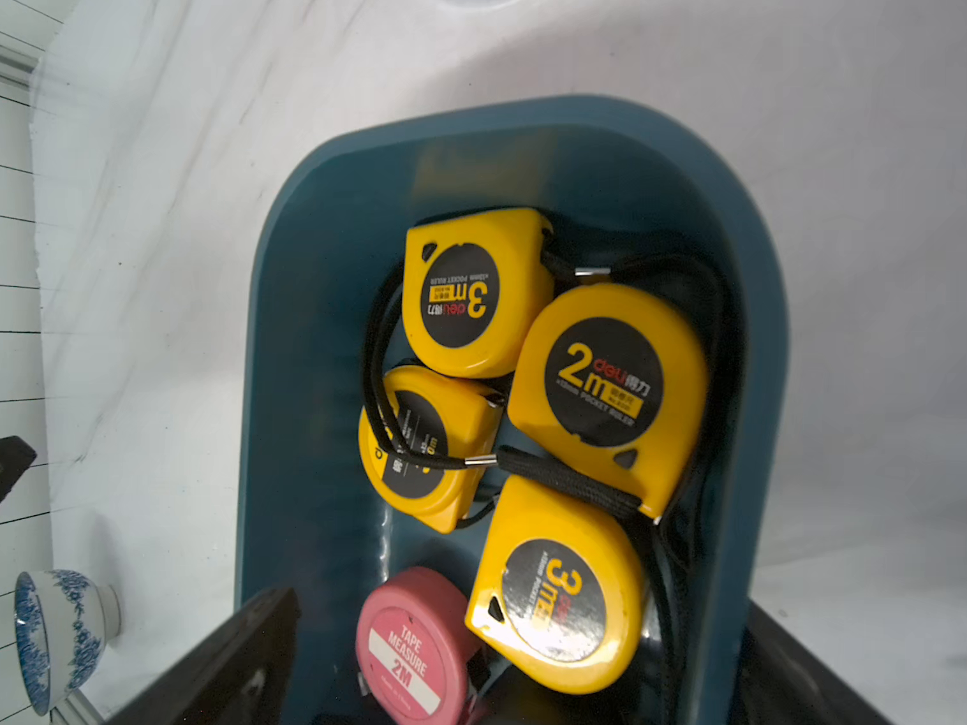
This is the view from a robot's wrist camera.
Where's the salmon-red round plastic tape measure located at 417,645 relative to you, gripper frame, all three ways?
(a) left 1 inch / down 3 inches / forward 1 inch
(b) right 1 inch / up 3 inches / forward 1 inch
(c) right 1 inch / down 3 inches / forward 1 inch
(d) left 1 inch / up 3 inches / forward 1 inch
a
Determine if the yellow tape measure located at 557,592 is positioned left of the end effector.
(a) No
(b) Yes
a
